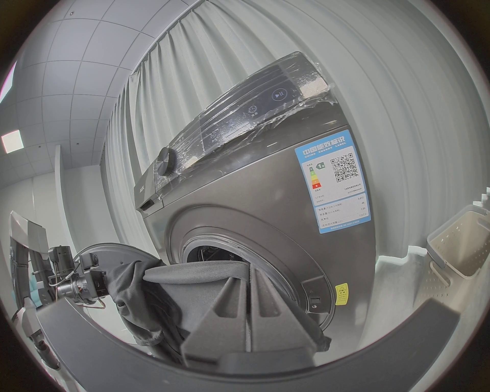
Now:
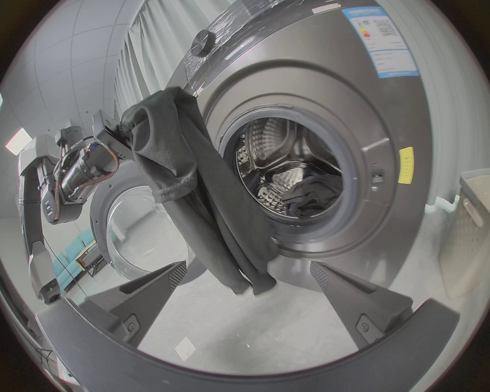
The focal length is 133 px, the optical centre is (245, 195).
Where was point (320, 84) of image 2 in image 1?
[262, 231]
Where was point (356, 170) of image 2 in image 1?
[296, 295]
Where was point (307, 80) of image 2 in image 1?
[250, 226]
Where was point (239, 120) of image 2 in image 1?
[197, 240]
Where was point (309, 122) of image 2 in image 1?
[253, 260]
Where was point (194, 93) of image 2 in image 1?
[161, 203]
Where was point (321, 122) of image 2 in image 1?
[262, 261]
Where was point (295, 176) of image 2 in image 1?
hidden
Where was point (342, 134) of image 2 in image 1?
[282, 271]
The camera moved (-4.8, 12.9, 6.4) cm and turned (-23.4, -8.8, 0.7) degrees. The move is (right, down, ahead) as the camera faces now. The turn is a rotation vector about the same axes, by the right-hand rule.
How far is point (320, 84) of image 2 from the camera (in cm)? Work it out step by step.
Same point in image 1: (262, 231)
Lens distortion: too large to triangulate
Depth by eye ≈ 13.6 cm
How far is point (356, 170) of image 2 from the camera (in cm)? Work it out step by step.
Same point in image 1: (296, 295)
Lens distortion: too large to triangulate
Depth by eye ≈ 16.9 cm
